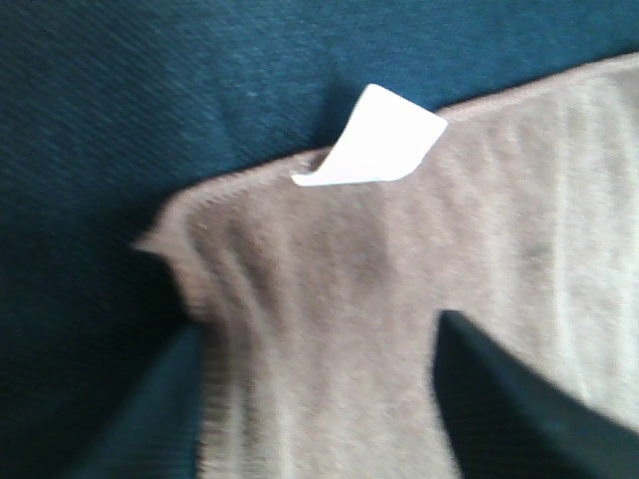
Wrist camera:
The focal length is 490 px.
1. Point to a tag, then give the depth in centimeters.
<374, 140>, 12.7 cm
2. Could you estimate how far the spot at <460, 163> is from the camera? Use a full sentence.
Looking through the camera, the spot at <460, 163> is about 15.0 cm away.
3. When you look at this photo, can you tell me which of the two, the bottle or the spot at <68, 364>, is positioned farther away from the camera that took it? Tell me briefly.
There isn't a bottle in this view.
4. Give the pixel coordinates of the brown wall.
I don't see any brown wall in this image.
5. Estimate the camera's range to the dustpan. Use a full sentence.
I'd need a view that shows the dustpan, and this one doesn't.
